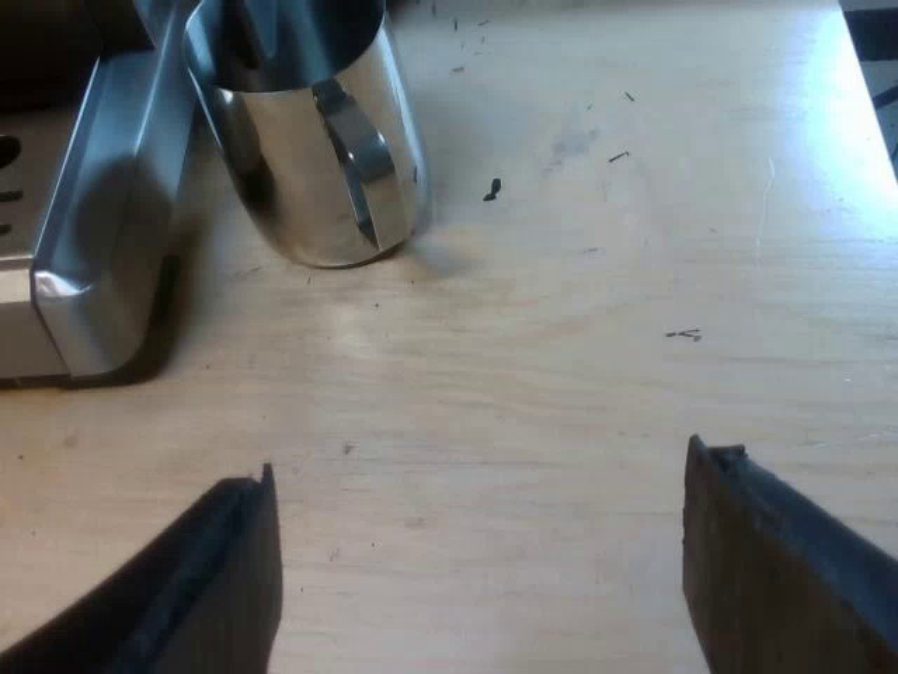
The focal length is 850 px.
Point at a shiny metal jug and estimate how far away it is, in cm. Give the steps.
Location: (338, 197)
Endpoints: (220, 148), (408, 98)
Apparent size = √((408 - 220)² + (148 - 98)²) = 195 px
Actual size ≈ 7.1 cm
Distance = focal length × actual size / apparent size = 850 × 7.1 / 195 = 30.9 cm
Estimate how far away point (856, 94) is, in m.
0.371
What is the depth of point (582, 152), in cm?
37.3
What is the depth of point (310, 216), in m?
0.325
